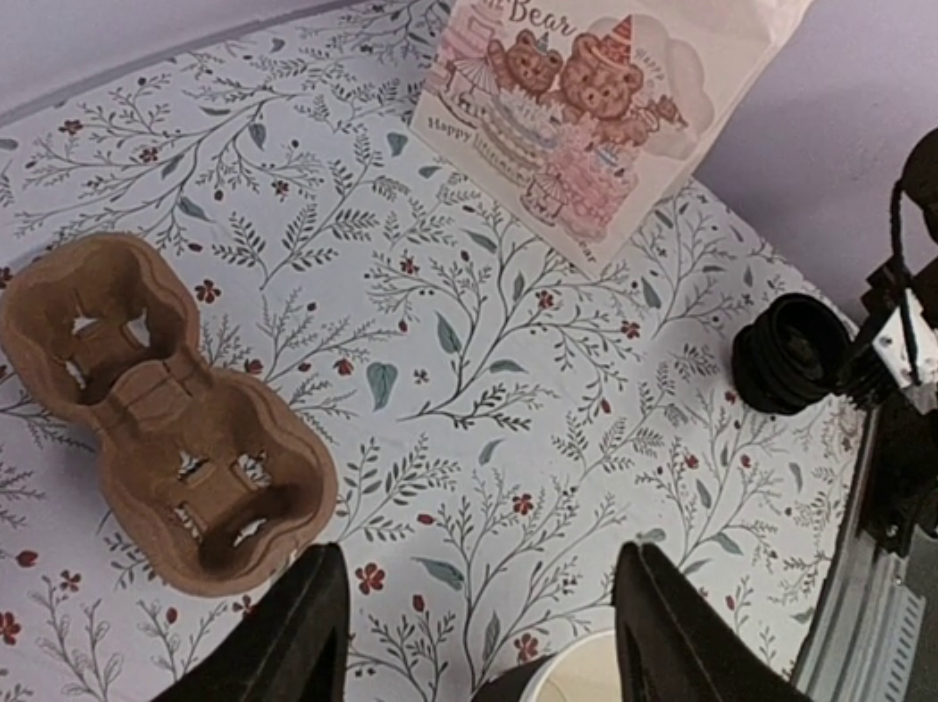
To reach the white paper cup near <579, 674>, the hand has to go right.
Aligning the TCP with the brown cup carrier requires a shift to the left.
In the gripper's frame, the white paper cup near <579, 674>'s up/down displacement from the approach line is 23.7 centimetres down.
Projected onto the approach axis, the distance from the fingertips to the brown cup carrier comes to 15.1 centimetres.
